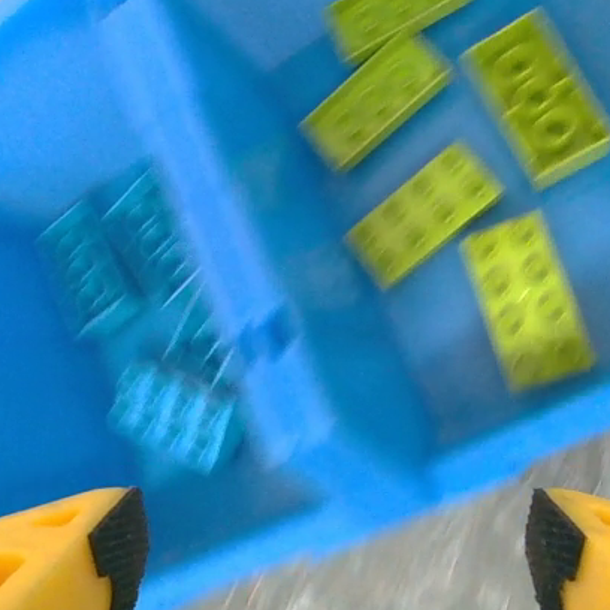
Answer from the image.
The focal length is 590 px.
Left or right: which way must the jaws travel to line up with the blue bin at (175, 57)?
left
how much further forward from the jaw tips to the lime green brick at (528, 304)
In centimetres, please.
13.4 centimetres
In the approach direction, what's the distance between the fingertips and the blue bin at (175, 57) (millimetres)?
135 millimetres
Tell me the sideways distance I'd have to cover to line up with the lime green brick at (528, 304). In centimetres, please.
right by 7.5 centimetres
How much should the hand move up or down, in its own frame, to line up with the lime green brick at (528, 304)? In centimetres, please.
down by 3.0 centimetres
